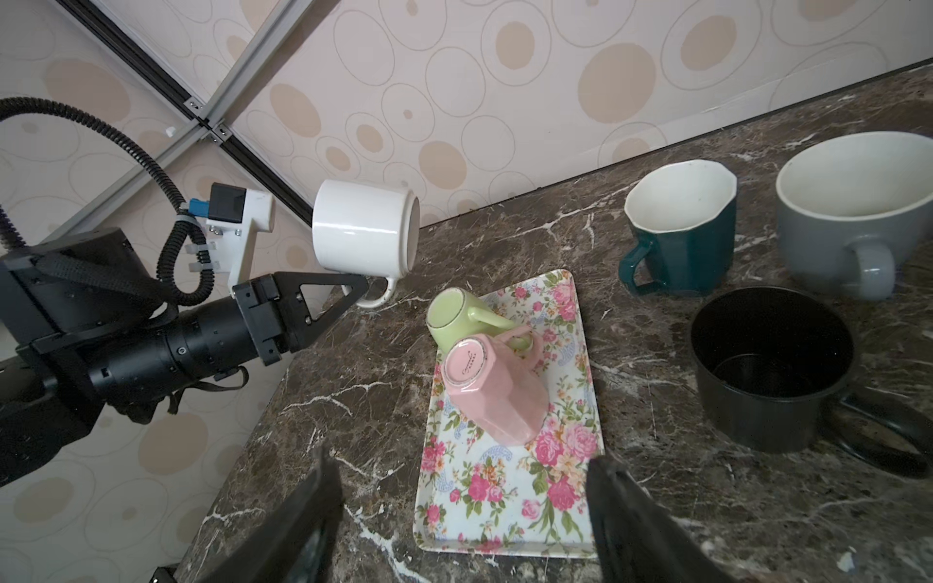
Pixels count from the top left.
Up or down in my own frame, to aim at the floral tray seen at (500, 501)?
Down

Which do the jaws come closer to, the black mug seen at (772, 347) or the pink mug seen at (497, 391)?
The pink mug

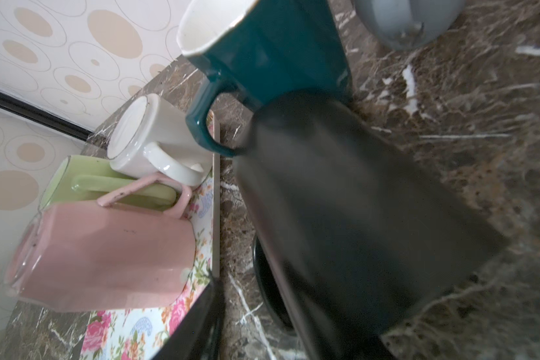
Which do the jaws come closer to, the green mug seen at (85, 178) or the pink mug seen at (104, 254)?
The pink mug

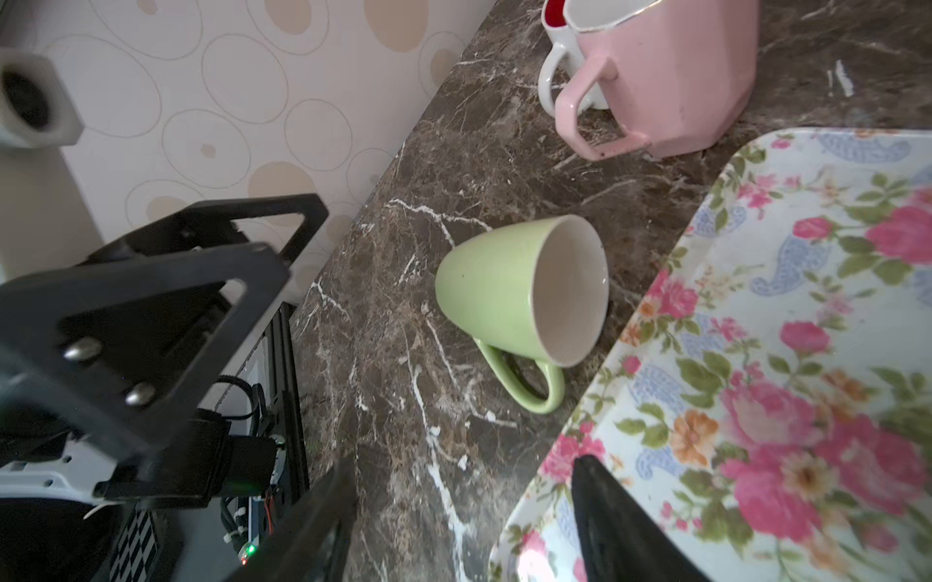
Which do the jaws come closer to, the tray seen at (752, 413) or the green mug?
The green mug

